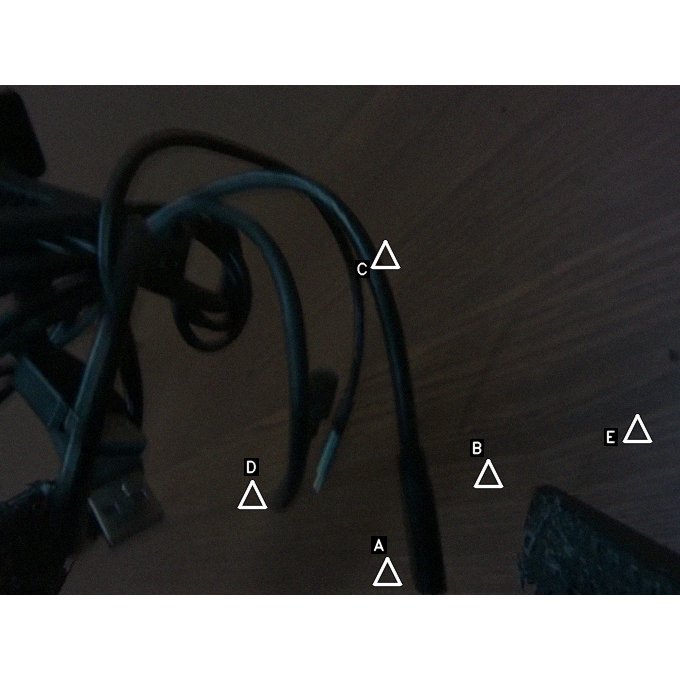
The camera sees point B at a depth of 23.0 cm.
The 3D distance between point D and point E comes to 29.8 cm.
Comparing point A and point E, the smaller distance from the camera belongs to point E.
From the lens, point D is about 39.5 cm away.
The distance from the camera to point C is 38.0 cm.
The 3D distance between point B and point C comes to 20.4 cm.
